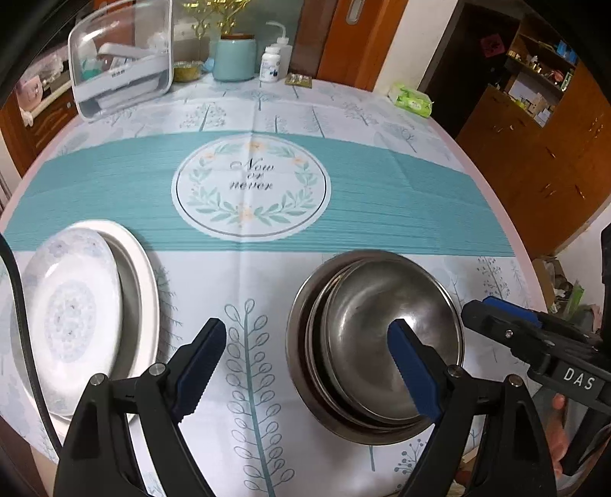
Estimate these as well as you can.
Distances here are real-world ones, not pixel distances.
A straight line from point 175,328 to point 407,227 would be 29.1 cm long.
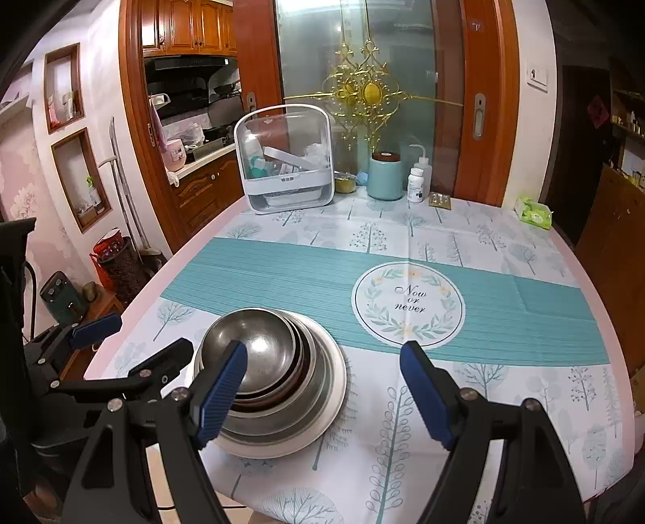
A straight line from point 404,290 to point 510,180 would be 63.7 cm long.
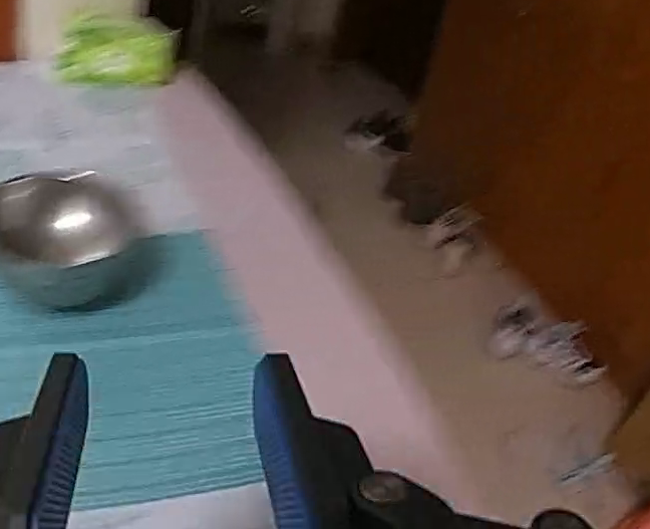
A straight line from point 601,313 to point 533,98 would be 66.3 cm long.
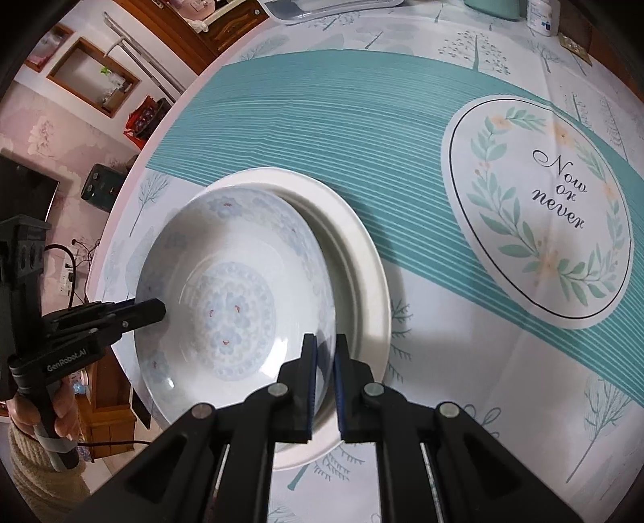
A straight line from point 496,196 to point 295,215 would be 13.2 cm long.
